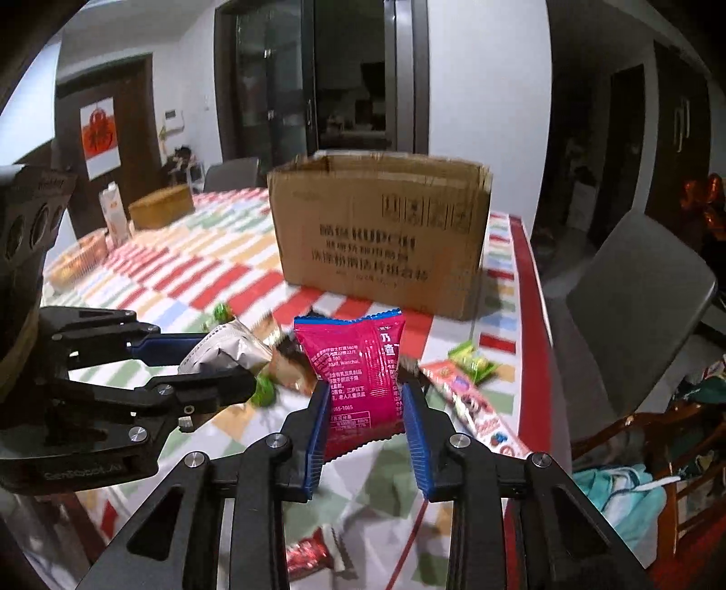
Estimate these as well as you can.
Q1. how far apart pixel (131, 381) and pixel (359, 345)
A. 0.2 m B. 0.3 m
A1. B.

Q2. Distance of pixel (240, 125) from the lens?
A. 1.0 m B. 1.6 m
A2. B.

Q3. In this image, which is closer: pixel (131, 381) or pixel (550, 206)?
A. pixel (550, 206) B. pixel (131, 381)
A3. B.

Q4. What is the depth value of pixel (326, 115)?
A. 3.2 m B. 5.6 m
A4. A.

